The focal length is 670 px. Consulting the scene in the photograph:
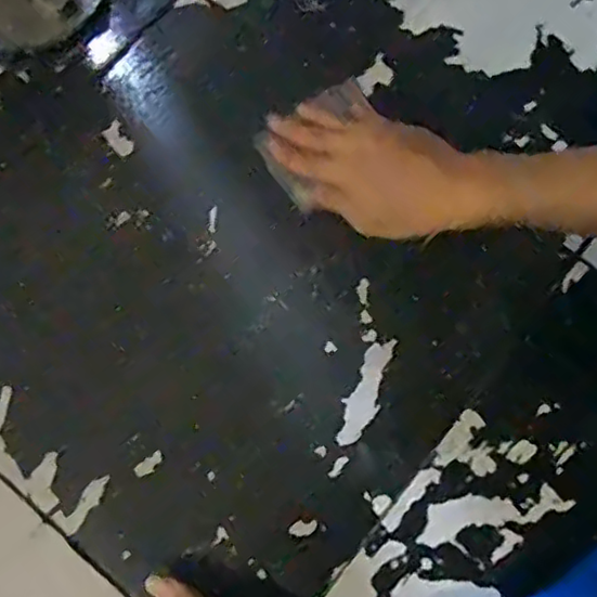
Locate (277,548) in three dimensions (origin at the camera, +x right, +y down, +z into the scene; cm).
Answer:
(-1.5, 17.5, 47.1)

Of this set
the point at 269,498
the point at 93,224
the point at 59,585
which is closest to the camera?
the point at 269,498

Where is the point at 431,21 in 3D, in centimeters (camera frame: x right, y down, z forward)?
(11.4, -23.8, 57.7)

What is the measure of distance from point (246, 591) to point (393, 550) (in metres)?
0.105

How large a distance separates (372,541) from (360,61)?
0.384 meters

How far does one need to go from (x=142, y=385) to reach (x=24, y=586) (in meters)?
0.286

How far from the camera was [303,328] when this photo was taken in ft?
1.670

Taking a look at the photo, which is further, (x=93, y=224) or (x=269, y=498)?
(x=93, y=224)

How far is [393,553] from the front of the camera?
1.536ft

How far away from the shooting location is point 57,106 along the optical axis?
0.555 metres

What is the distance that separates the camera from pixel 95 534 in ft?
1.552

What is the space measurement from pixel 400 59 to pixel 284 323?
250 millimetres

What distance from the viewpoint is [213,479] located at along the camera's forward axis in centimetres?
48.0

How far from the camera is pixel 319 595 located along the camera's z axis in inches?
18.25

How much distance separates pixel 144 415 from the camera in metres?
0.489

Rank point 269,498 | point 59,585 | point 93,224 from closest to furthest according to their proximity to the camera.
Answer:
point 269,498 → point 93,224 → point 59,585

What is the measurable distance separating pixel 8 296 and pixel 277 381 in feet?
0.715

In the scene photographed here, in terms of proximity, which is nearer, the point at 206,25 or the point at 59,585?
the point at 206,25

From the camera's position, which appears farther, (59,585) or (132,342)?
(59,585)

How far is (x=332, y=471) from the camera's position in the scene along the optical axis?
0.484m

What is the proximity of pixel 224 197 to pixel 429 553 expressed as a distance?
0.305 m

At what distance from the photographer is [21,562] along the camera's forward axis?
2.085 ft

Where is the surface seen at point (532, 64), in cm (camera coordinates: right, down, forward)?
(19.6, -19.6, 56.7)
